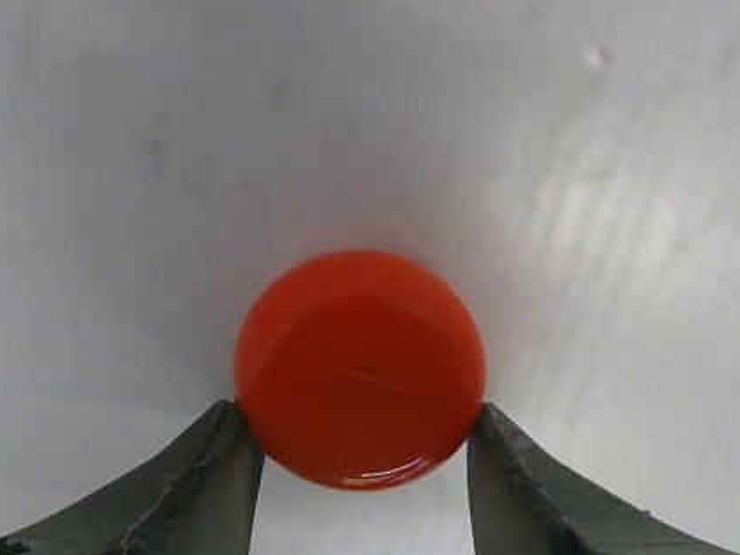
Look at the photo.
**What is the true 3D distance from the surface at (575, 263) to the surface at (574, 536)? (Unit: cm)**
Approx. 7.4cm.

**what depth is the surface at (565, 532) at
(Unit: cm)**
Approx. 7.6cm.

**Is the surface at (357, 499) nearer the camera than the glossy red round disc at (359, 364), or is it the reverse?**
The glossy red round disc at (359, 364).

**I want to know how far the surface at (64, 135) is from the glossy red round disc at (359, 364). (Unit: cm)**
Approx. 7.0cm.

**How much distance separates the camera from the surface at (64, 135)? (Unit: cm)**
Approx. 13.1cm.

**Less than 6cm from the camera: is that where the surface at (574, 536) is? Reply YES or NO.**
NO.

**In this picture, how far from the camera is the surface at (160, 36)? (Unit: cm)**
Approx. 12.5cm.

